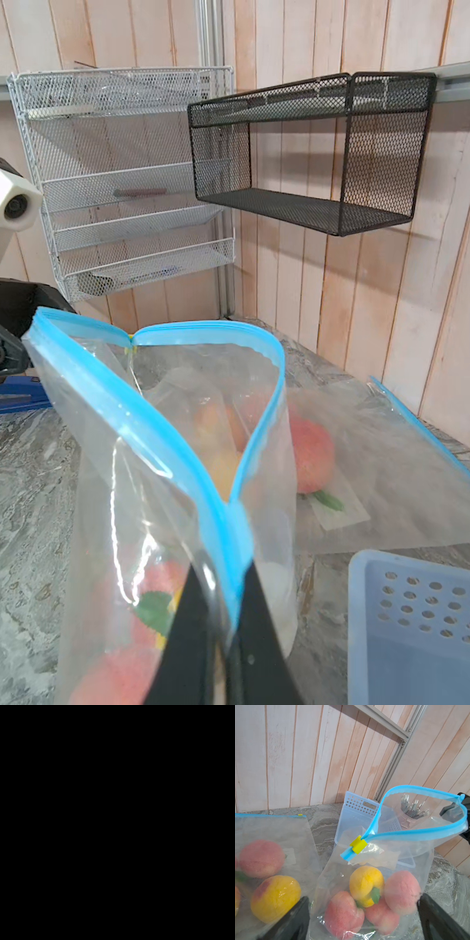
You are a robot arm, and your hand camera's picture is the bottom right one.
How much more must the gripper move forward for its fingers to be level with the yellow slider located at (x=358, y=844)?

6.7 centimeters.

